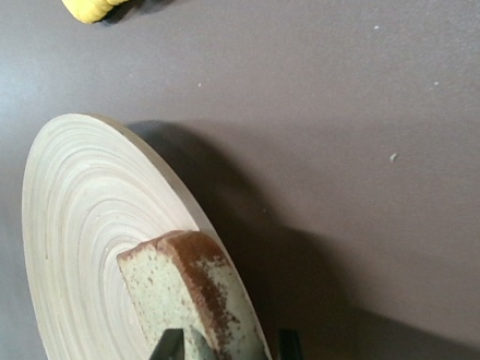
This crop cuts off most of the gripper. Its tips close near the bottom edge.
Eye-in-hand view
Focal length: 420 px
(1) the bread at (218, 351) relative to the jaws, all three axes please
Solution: Left by 0.2 inches, up by 0.2 inches, back by 0.4 inches.
